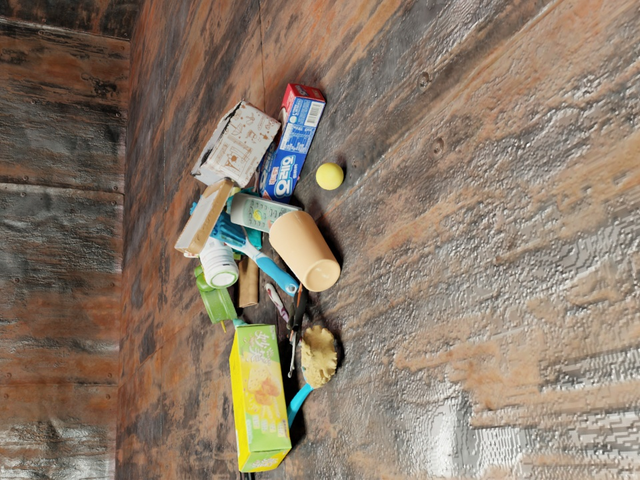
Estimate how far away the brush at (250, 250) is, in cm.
111.7
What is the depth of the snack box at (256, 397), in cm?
103.4
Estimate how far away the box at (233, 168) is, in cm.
105.2
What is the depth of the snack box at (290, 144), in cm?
105.1
